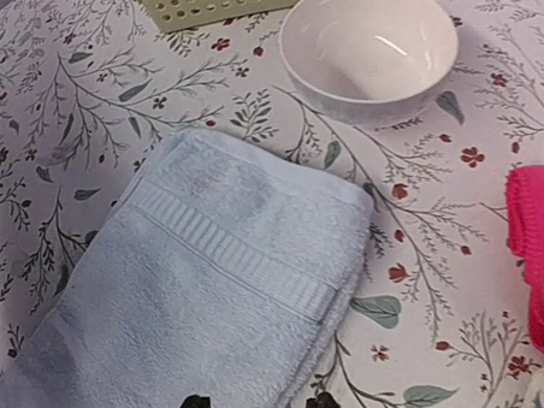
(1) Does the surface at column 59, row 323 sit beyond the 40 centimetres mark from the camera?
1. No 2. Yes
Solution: 1. No
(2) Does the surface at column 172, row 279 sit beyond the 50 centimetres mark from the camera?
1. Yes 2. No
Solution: 2. No
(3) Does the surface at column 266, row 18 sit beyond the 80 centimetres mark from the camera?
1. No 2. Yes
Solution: 1. No
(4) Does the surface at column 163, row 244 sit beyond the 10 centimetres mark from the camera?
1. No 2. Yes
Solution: 2. Yes
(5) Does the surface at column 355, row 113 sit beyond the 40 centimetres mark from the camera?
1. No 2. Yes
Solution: 1. No
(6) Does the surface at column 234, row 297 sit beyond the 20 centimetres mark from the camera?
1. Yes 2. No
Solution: 1. Yes
